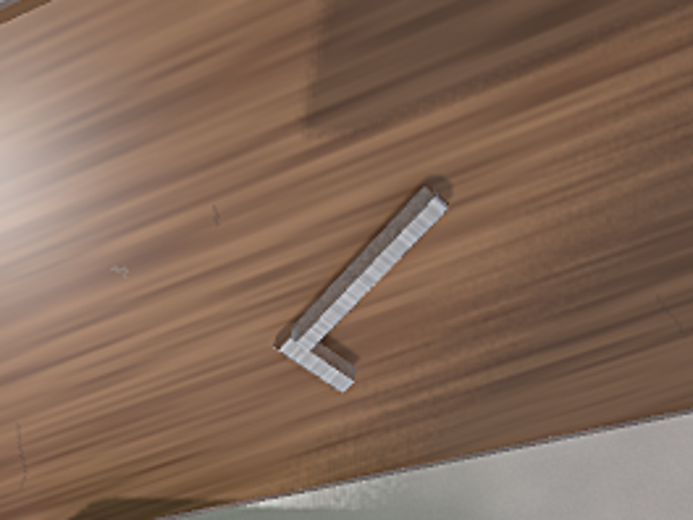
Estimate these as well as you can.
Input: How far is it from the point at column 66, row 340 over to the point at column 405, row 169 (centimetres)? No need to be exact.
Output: Around 8 cm, point to point.
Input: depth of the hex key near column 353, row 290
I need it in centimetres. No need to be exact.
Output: The camera is 16 cm from the hex key near column 353, row 290.
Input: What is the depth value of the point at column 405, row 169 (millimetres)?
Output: Close to 159 mm.
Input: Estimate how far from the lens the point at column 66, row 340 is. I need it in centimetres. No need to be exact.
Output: 16 cm or so.
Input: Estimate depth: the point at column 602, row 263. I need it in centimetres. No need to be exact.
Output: 18 cm or so.
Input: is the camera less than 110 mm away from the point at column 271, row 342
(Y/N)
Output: N.
